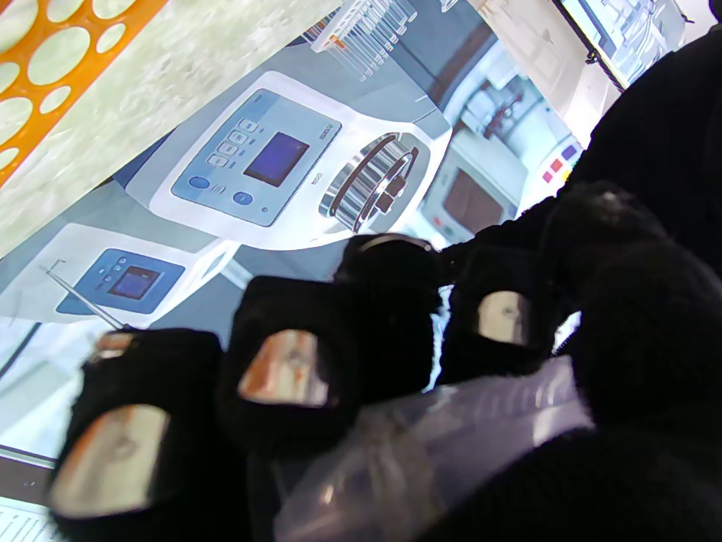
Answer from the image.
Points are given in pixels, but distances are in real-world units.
A straight line from point (481, 173) to point (414, 47) would be 390 mm long.
A straight line from point (132, 458) to point (22, 492) would be 559 mm long.
A straight line from point (265, 184) to point (148, 114) would be 314 mm long.
Weighing point (132, 458) against point (22, 492) for camera distance, the nearer is point (132, 458).
Point (148, 114) lies at roughly 406 mm from the camera.
Point (414, 47) appears at a camera distance of 1109 mm.
